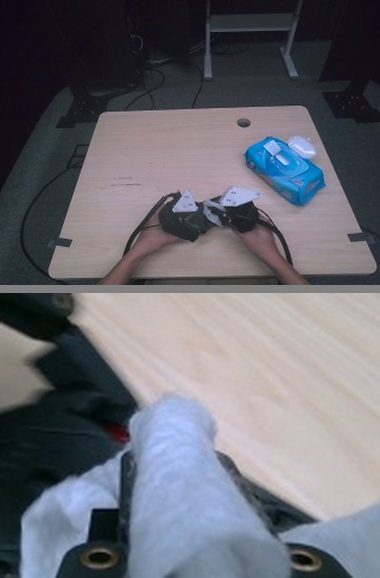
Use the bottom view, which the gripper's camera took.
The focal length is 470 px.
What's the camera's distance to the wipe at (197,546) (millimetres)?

66

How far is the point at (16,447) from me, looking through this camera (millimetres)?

123

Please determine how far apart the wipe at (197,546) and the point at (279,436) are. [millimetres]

136

